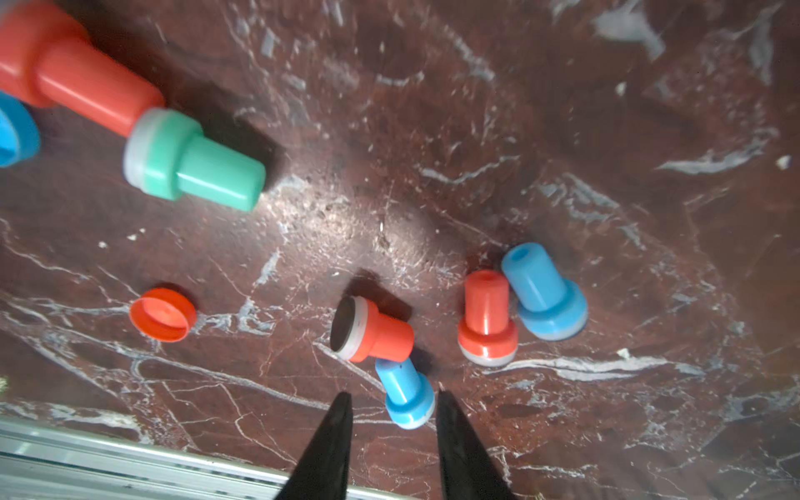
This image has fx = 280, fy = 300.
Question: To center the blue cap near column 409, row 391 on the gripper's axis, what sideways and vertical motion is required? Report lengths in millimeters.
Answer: right: 7, then down: 37

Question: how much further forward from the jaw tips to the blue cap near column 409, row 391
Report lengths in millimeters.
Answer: 34

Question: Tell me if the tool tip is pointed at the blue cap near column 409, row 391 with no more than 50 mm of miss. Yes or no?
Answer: yes

